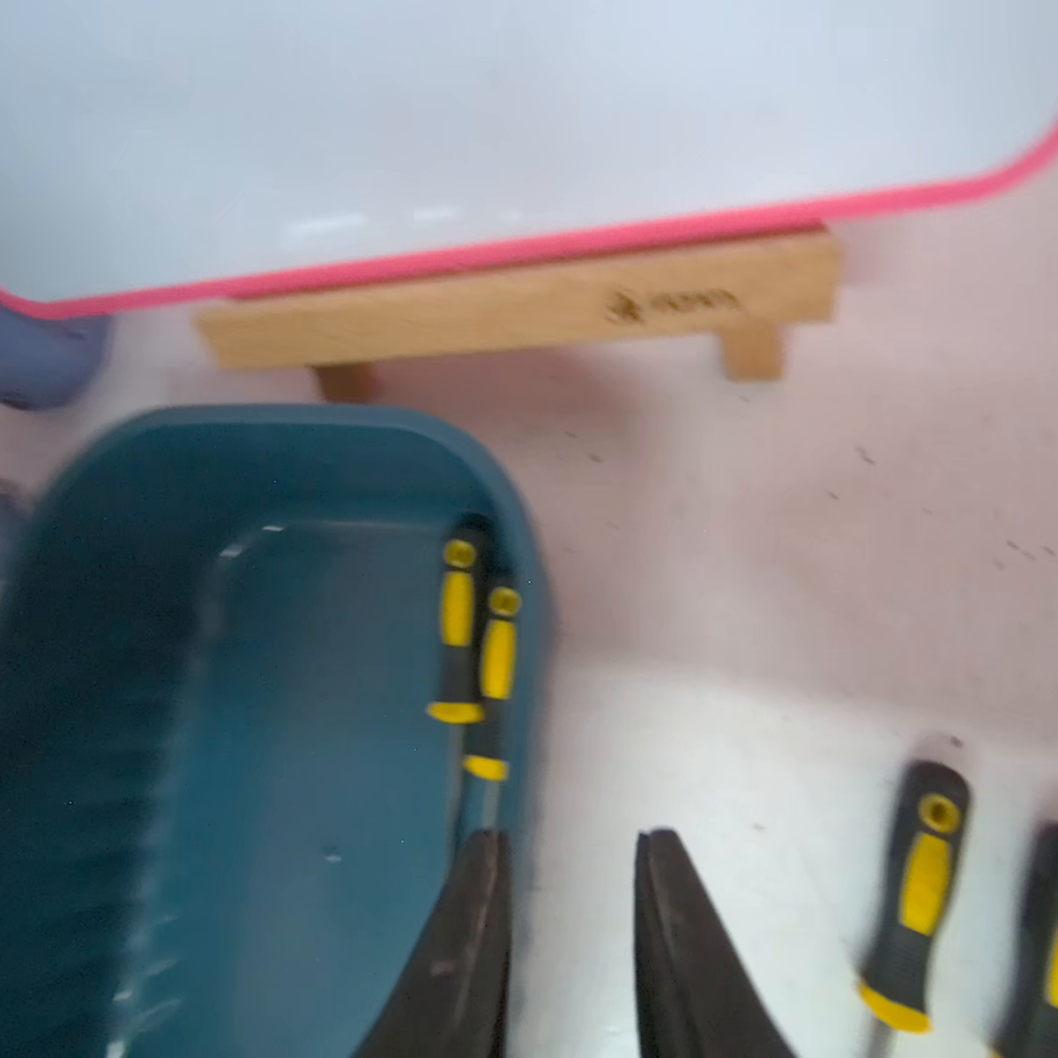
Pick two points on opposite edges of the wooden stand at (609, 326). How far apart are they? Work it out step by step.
Actual size ~ 15.6 cm
Edge pixels: (303, 365), (834, 299)
Size in pixels = sqrt((834 - 303)**2 + (365 - 299)**2) = 535 px
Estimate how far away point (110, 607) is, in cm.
20.7
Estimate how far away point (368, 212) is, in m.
0.172
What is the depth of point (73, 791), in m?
0.196
